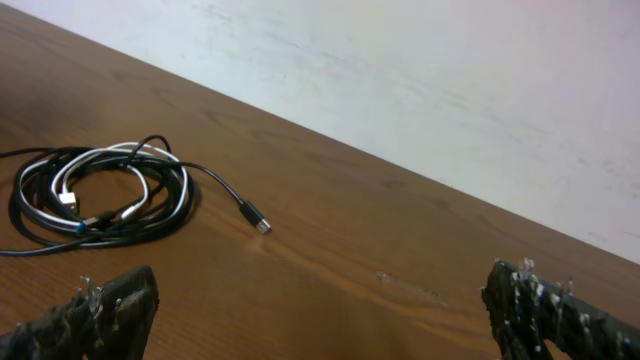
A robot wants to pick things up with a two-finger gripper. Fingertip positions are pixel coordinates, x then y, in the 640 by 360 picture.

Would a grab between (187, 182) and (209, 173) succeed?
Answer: No

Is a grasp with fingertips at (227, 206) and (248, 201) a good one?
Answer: Yes

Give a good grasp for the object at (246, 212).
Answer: [[224, 202], [244, 194]]

